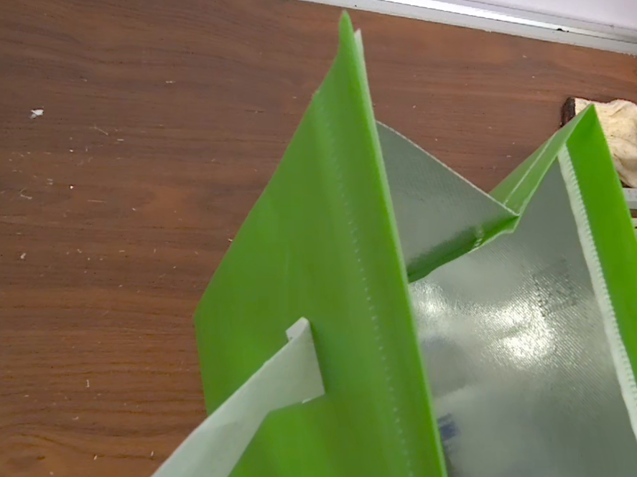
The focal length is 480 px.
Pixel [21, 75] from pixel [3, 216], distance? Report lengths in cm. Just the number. 11.1
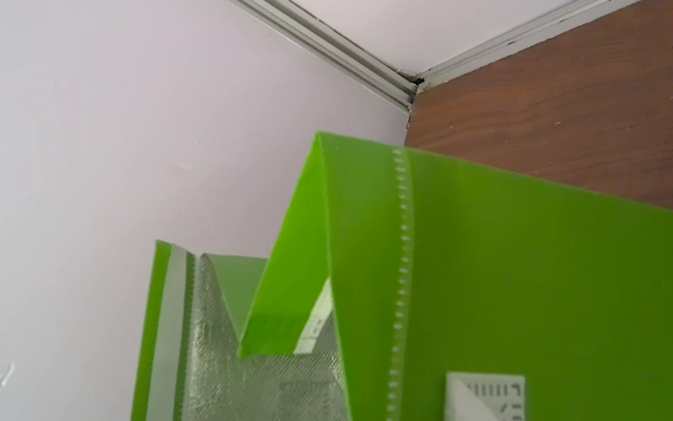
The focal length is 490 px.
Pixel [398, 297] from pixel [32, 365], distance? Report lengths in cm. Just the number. 52.3
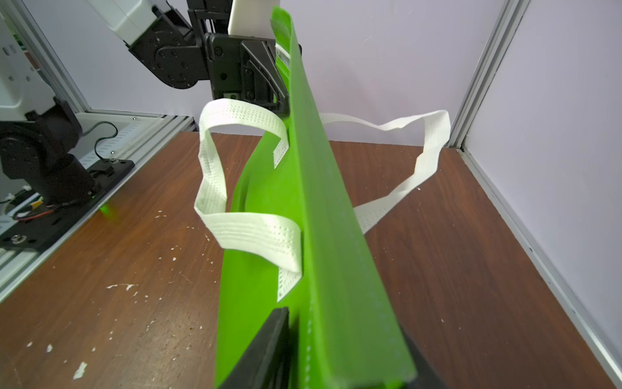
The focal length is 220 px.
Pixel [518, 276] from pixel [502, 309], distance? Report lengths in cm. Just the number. 7.1
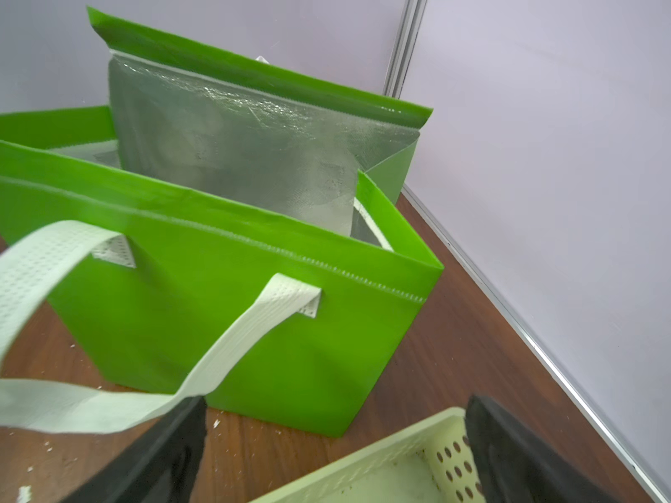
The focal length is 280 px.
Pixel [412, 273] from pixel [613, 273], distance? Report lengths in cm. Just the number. 35.2
